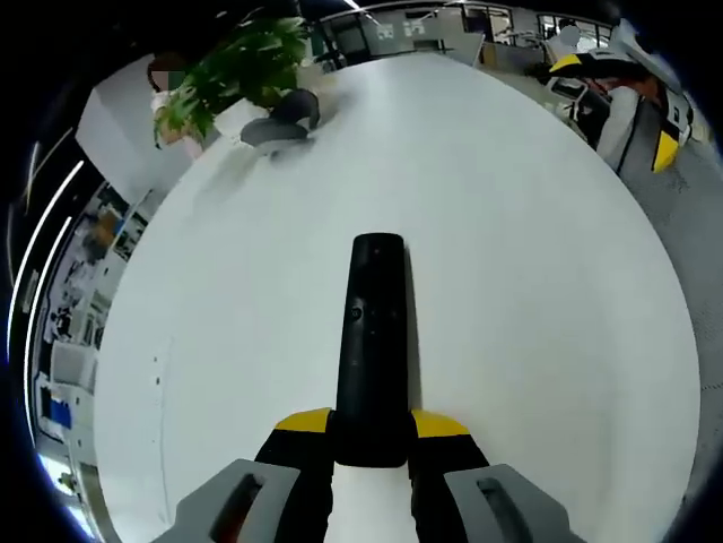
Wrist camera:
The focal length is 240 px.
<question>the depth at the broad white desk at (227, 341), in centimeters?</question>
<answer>18.2 cm</answer>
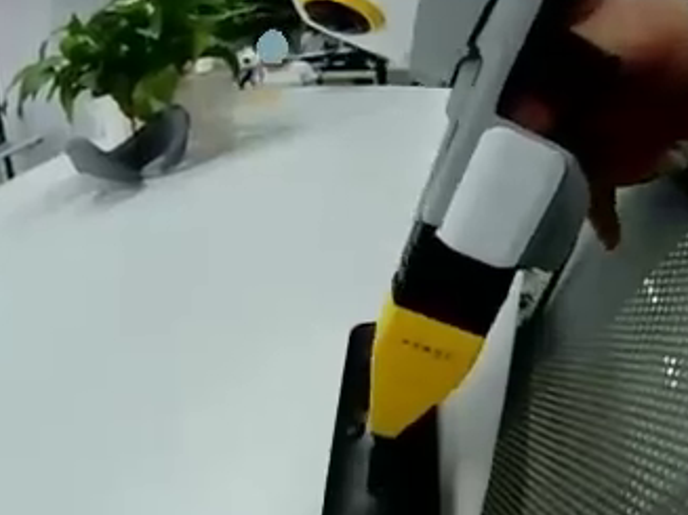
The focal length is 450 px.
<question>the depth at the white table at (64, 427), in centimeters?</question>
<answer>17.3 cm</answer>
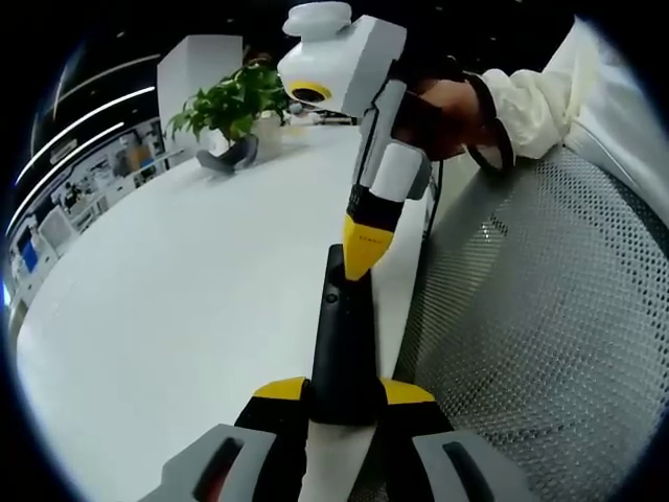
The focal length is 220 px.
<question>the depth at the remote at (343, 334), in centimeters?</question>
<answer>13.6 cm</answer>
